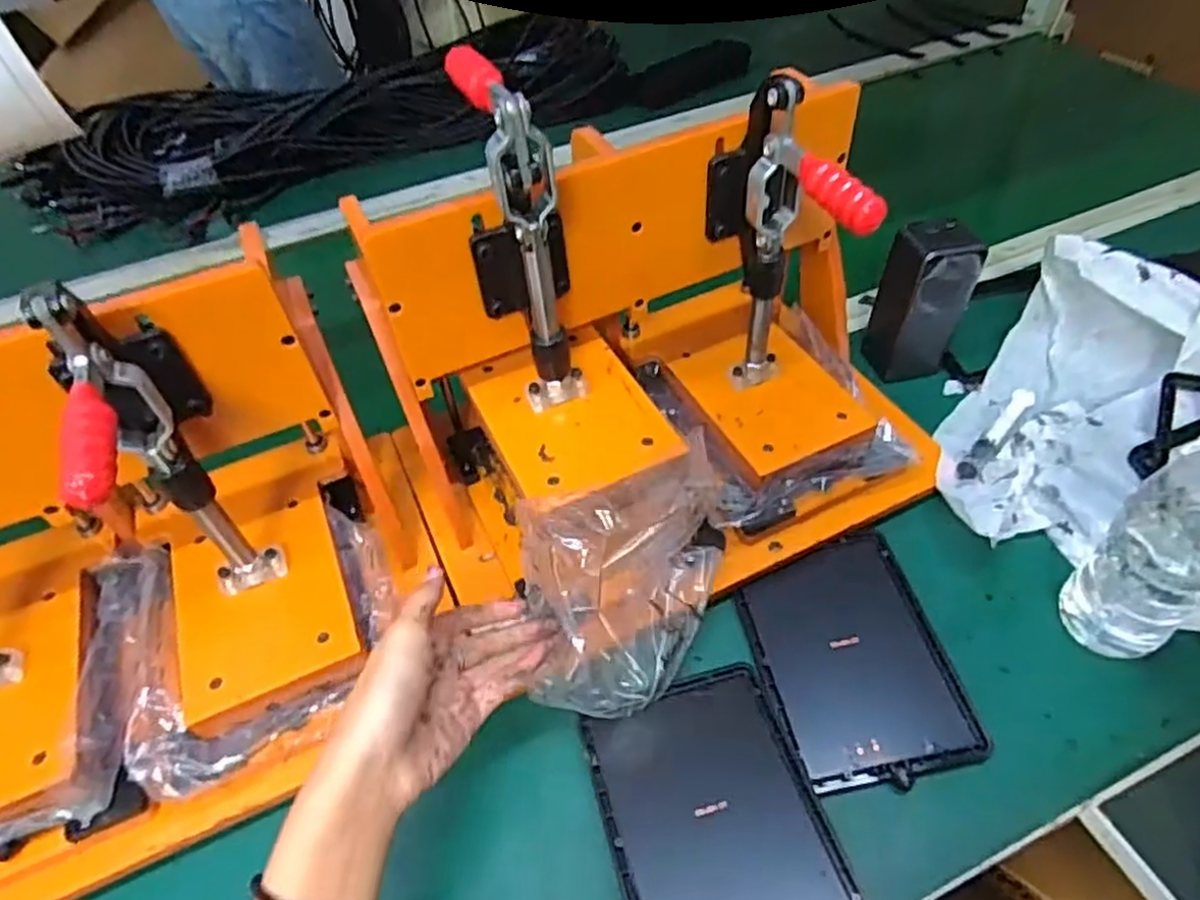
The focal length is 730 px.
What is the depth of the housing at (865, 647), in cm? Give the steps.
Edges: (800, 557), (912, 786)
Actual span ≈ 16.6 cm
Apparent span = √((912 − 800)² + (786 − 557)²) = 255 px
Distance from the camera = focal length × actual span ÷ apparent span = 730 × 16.6 ÷ 255 = 47.5 cm
